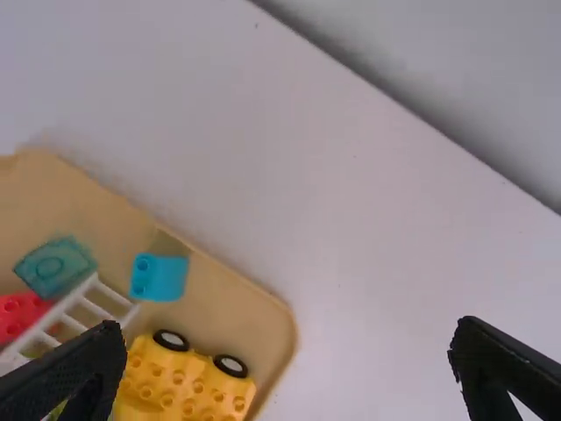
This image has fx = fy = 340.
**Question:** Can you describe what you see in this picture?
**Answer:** A tan tray or box holding colourful toy building pieces sits on a plain pale surface, with dark gripper fingers at the lower left and right edges.

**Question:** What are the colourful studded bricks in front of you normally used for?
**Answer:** They are normally used for building things in play.

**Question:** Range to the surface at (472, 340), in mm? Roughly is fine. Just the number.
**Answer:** 85

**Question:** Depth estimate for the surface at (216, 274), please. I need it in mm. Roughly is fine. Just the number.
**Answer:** 277

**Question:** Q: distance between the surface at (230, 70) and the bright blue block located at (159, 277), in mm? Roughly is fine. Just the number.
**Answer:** 179

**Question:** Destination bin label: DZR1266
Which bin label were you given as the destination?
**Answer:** DZR1266

